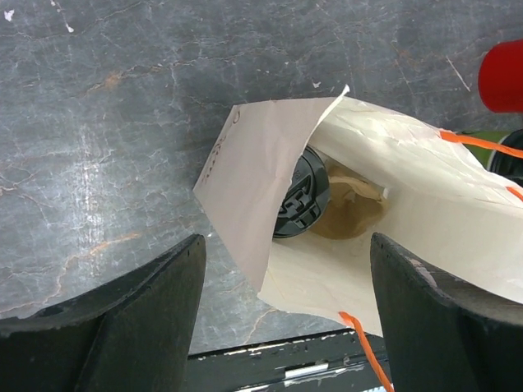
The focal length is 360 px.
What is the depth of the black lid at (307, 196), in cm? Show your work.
Physical span ≈ 7.4 cm
Edge pixels: (292, 236), (321, 160)
Span in the image = √((321 − 292)² + (236 − 160)²) = 81 px
Depth = focal length × physical span ÷ span in the image = 360 × 7.4 ÷ 81 = 32.9 cm
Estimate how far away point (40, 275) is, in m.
0.38
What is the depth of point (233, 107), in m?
0.40
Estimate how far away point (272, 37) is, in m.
0.41
